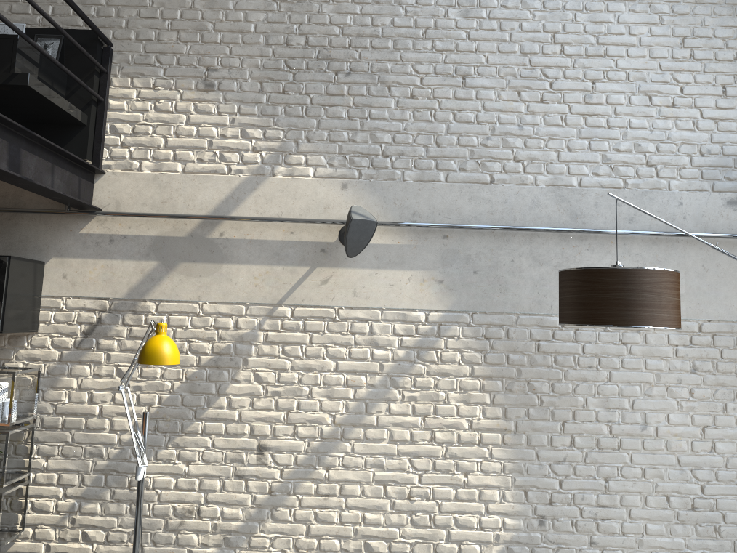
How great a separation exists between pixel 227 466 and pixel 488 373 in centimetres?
162

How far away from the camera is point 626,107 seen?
396 centimetres

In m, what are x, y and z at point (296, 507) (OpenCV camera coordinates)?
(-0.41, 1.33, 3.81)

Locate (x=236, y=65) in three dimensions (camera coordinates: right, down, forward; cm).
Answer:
(-83, -133, 398)

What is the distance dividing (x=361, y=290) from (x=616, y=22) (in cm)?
236

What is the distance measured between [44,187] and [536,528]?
10.7ft

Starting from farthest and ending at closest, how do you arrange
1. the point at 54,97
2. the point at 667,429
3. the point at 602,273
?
the point at 667,429 > the point at 54,97 > the point at 602,273

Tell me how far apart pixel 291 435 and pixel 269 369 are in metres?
0.40

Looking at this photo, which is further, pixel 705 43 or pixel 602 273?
pixel 705 43

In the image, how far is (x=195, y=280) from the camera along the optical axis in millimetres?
3894

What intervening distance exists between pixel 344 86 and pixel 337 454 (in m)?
2.23

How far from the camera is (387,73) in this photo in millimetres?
3986

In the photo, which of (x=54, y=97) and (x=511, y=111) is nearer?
(x=54, y=97)

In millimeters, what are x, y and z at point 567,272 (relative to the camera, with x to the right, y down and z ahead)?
(959, -19, 3107)

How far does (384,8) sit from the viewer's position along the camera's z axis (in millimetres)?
4007

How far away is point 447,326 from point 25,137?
249 cm

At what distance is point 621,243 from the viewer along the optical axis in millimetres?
3909

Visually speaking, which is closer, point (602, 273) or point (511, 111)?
point (602, 273)

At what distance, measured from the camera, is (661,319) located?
2901 millimetres

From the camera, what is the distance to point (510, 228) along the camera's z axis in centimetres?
386

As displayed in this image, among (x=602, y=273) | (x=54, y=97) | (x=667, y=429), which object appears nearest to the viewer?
(x=602, y=273)

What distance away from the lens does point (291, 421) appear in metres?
3.84

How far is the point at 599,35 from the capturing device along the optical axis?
13.1ft
